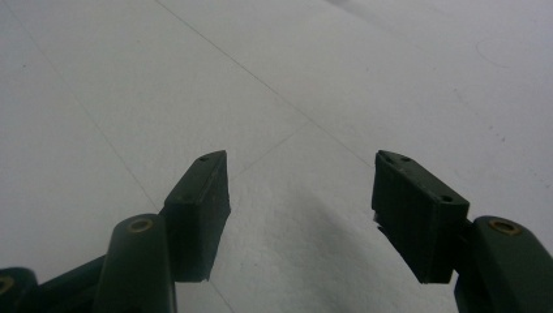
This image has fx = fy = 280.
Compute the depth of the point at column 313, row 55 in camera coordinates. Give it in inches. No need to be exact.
8 in
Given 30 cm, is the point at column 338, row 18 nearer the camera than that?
yes
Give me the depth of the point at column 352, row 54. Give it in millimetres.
200 mm
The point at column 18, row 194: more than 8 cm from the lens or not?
yes
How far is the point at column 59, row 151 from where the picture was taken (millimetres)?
150 mm
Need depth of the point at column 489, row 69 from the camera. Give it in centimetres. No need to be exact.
19 cm
